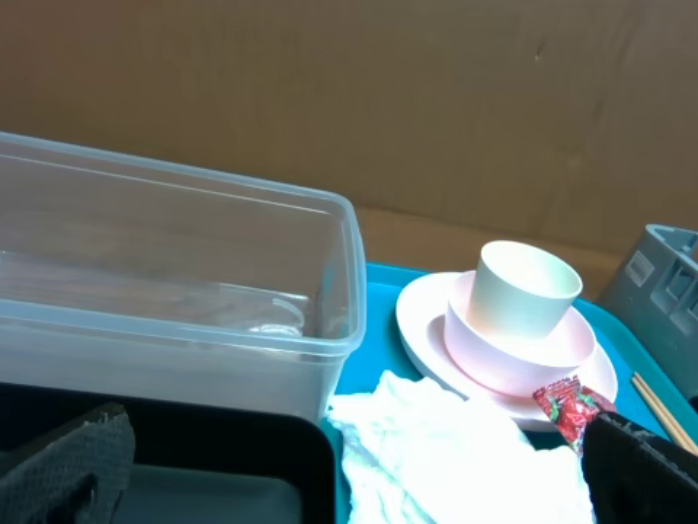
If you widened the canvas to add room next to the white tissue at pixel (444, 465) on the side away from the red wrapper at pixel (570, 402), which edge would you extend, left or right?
Left

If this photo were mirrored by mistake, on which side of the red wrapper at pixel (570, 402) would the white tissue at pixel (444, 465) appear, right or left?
Right

